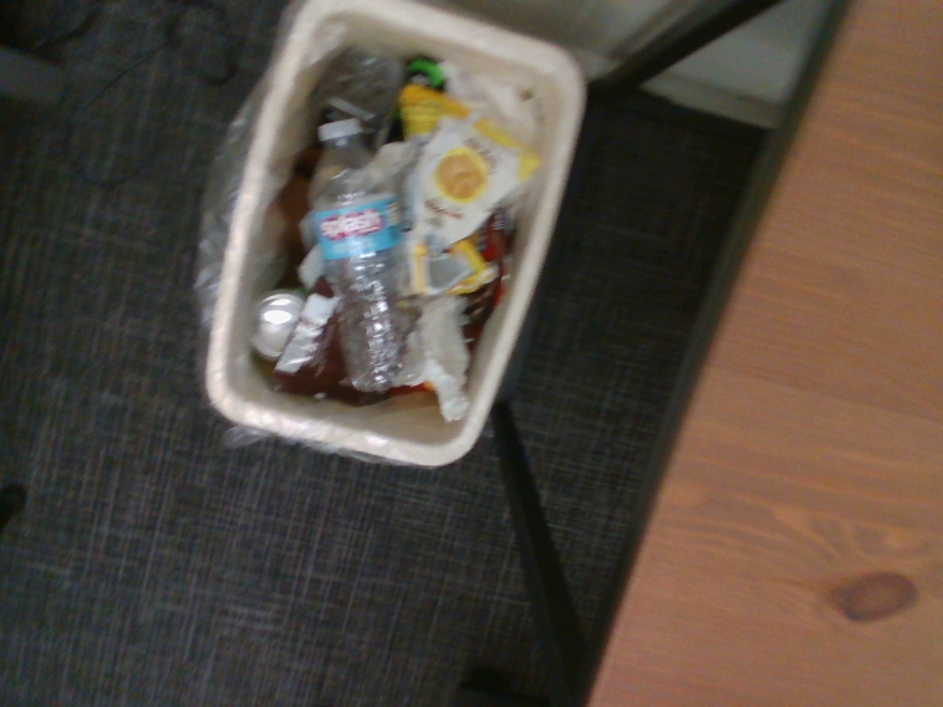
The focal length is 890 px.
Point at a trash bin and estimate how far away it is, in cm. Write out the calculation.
Pixel: (404, 430)
Edges: (234, 192), (540, 268)
Size in pixels = sqrt((540 - 234)**2 + (268 - 192)**2) = 315 px
Actual size ~ 23.4 cm
Depth = focal length * actual size / size in pixels = 890 * 23.4 / 315 = 66.1 cm
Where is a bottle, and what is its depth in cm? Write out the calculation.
Pixel: (351, 221)
Edges: (338, 122), (374, 391)
Size in pixels = sqrt((374 - 338)**2 + (391 - 122)**2) = 271 px
Actual size ~ 21.5 cm
Depth = focal length * actual size / size in pixels = 890 * 21.5 / 271 = 70.6 cm
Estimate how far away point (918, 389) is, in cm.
32.4
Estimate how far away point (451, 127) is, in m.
0.66
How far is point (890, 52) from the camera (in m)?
0.30
